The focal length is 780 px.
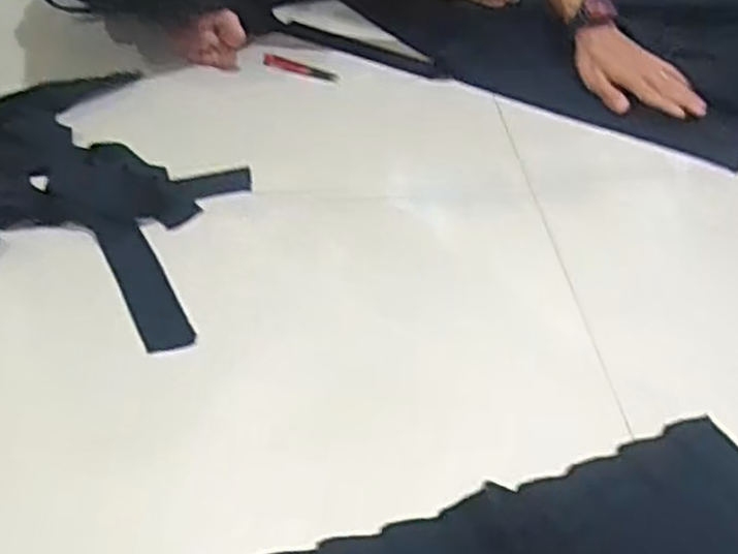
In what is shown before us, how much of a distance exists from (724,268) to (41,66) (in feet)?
2.947

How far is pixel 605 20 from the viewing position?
102.3cm

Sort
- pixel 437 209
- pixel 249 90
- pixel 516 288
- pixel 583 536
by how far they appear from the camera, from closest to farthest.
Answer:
pixel 583 536 → pixel 516 288 → pixel 437 209 → pixel 249 90

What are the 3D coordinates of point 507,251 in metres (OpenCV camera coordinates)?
(0.142, -0.026, 0.801)

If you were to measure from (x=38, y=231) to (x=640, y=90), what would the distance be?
715 mm

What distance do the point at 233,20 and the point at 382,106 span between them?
8.84 inches

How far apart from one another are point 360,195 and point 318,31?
31.3 cm

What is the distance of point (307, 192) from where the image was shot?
0.931 m

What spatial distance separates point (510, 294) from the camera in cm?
74.7

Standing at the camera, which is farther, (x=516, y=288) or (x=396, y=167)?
(x=396, y=167)

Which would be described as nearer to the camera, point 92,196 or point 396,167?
point 92,196

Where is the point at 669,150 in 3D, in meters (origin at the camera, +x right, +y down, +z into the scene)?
(0.356, -0.150, 0.926)

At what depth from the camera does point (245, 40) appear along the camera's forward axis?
102.6cm

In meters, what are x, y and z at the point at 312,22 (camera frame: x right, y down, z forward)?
(-0.082, -0.369, 1.133)

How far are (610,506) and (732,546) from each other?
0.087 meters

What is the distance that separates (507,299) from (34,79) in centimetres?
68.1

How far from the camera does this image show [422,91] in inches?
40.23

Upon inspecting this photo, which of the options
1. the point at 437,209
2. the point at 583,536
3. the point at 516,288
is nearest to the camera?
the point at 583,536

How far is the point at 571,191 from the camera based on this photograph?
948mm

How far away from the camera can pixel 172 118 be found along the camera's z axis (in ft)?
3.086

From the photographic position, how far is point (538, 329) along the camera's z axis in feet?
2.321

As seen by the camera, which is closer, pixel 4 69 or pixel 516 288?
pixel 516 288

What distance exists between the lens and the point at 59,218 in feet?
2.619
